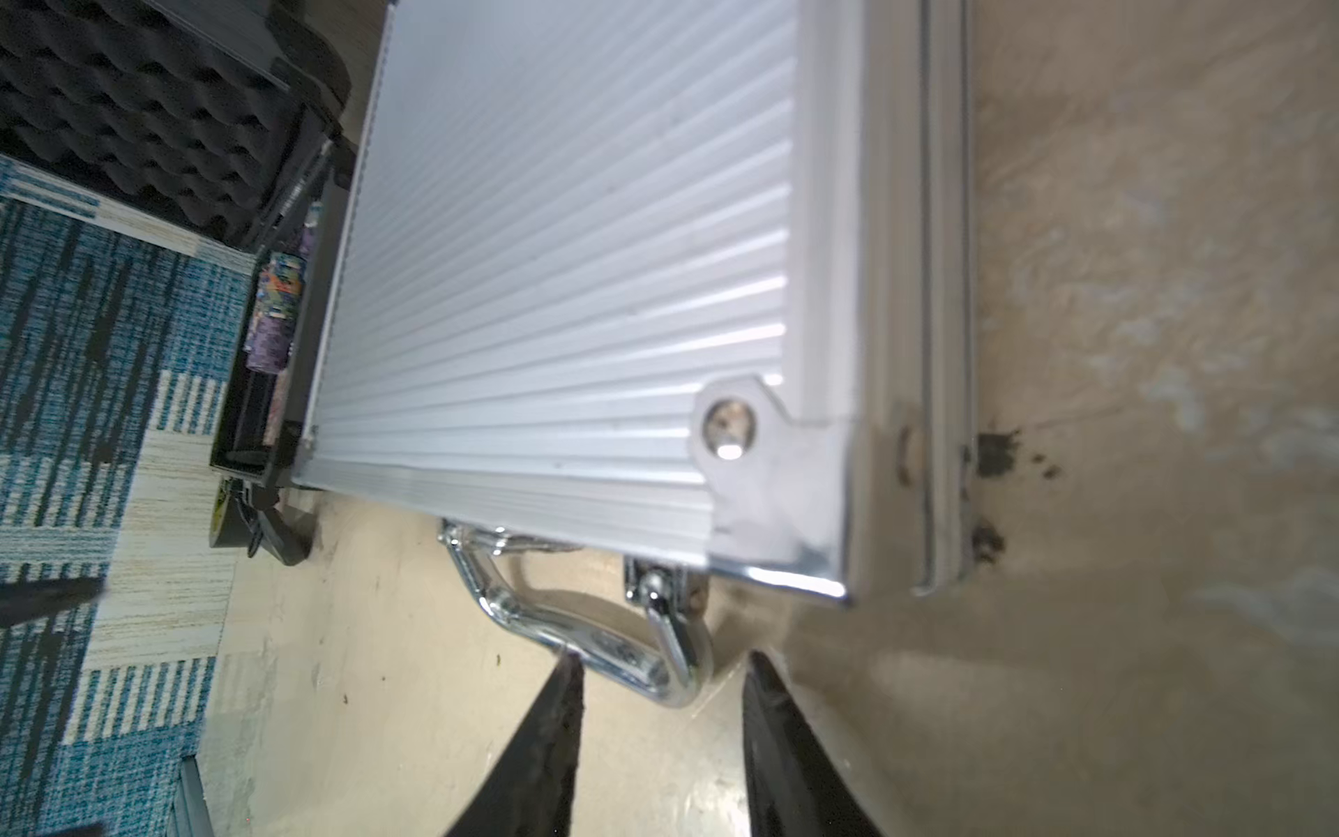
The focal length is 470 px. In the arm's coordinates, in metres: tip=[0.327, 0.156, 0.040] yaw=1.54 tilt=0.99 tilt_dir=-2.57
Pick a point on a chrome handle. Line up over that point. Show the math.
Chrome handle: at (667, 675)
Spot straight below the gripper: (739, 664)
Offset right in the picture ≈ -0.019 m
Offset up in the picture ≈ -0.005 m
Picture right, in the arm's axes = (cos(yaw), sin(yaw)) = (cos(1.54), sin(1.54)) = (0.031, 1.000)
Picture up, in the arm's axes = (-sin(yaw), cos(yaw)) = (-1.000, 0.031)
Move = offset right * picture right + offset up * picture up = -0.019 * (0.031, 1.000) + (-0.005) * (-1.000, 0.031) = (0.004, -0.019) m
Target = tip + move = (0.327, 0.156) + (0.004, -0.019) = (0.331, 0.137) m
Distance to move = sqrt(0.004^2 + (-0.019)^2) = 0.019 m
Lined up before the move (within 0.02 m)? 0.019 < 0.02, so yes
